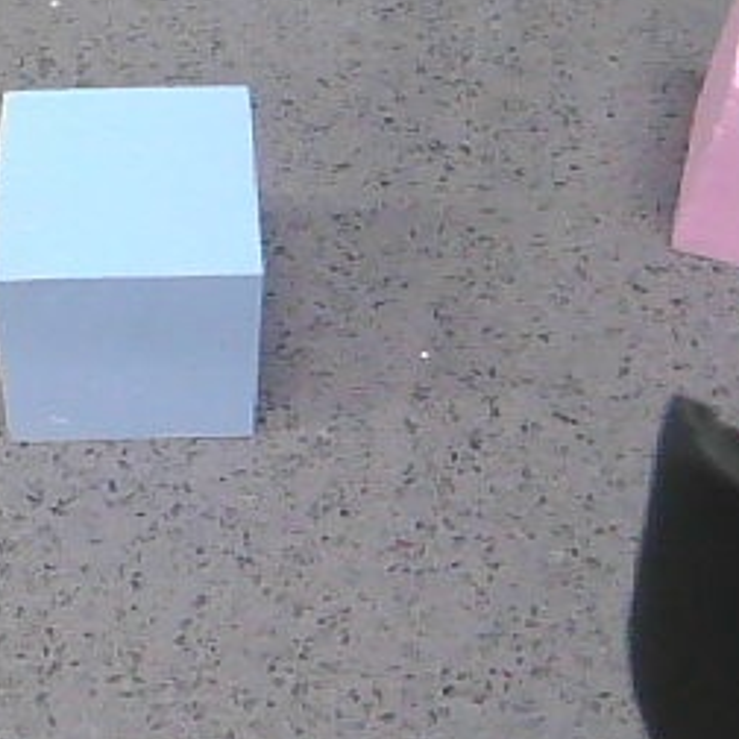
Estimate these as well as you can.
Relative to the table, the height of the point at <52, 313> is 1.9in.
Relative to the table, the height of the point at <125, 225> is 2.4in.
